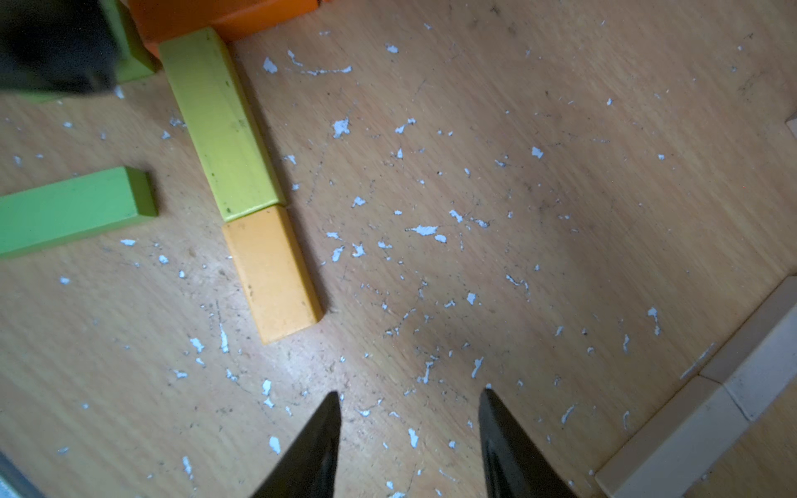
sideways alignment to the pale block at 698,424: right by 6.7 in
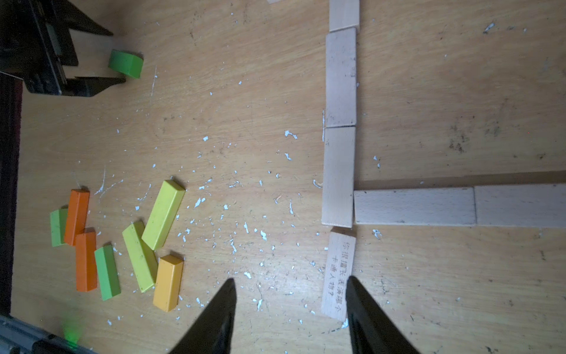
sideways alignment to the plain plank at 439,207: right by 4.9 in
